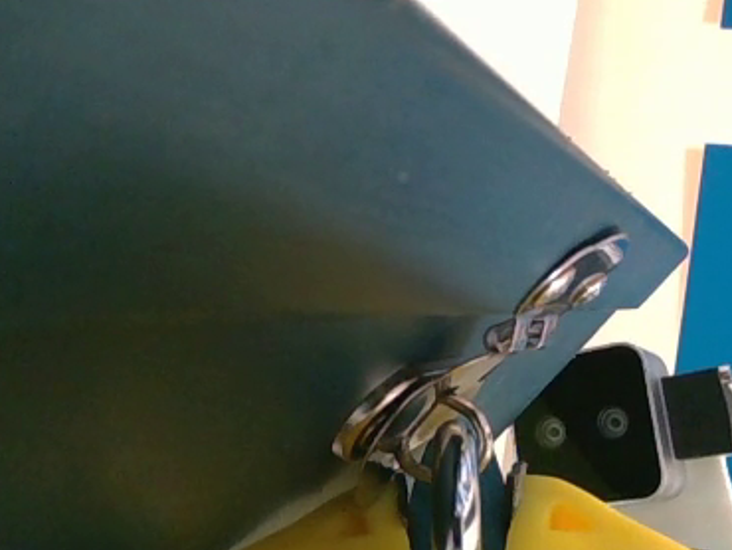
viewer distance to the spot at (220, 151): 5.3 centimetres.
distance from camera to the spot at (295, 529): 8.0 centimetres.
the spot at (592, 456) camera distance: 21.0 centimetres.
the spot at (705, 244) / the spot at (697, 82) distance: 15.1 centimetres.
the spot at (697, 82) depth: 67.4 centimetres.
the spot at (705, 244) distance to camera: 65.1 centimetres.
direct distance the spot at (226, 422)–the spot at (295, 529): 1.6 centimetres.
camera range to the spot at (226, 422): 7.2 centimetres.
